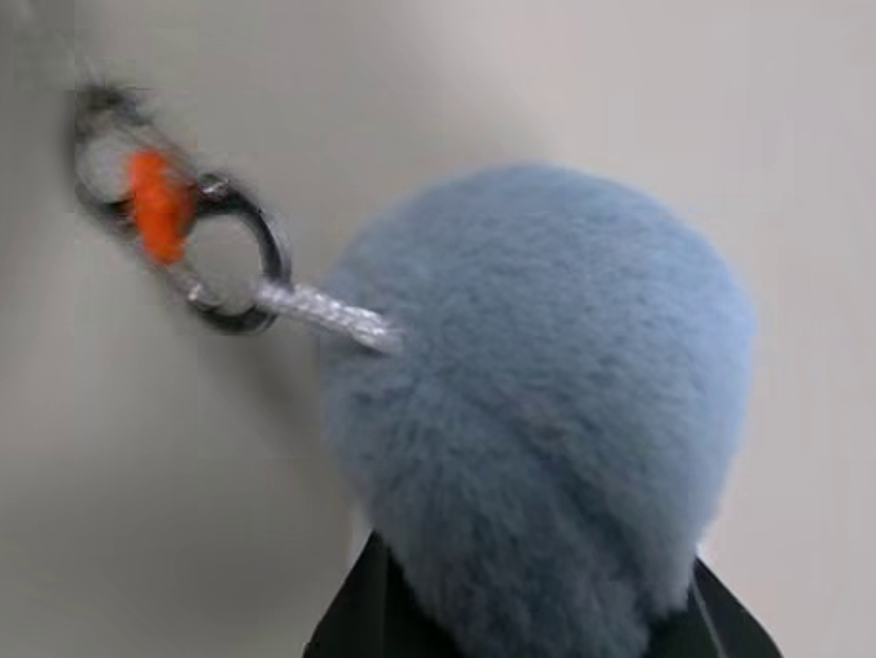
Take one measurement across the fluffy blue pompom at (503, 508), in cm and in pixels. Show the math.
Physical span ≈ 3.2 cm
Endpoints: (344, 475), (697, 549)
Span in the image = √((697 - 344)² + (549 - 475)²) = 361 px
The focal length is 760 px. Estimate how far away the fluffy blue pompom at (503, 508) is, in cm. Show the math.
Distance from the camera = focal length · physical span / span in the image = 760 · 3.2 / 361 = 6.7 cm
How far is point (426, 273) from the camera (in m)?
0.073
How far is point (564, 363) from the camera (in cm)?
6.6
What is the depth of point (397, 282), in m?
0.074
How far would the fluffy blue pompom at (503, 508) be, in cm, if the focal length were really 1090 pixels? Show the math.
Distance from the camera = focal length · physical span / span in the image = 1090 · 3.2 / 361 = 9.7 cm
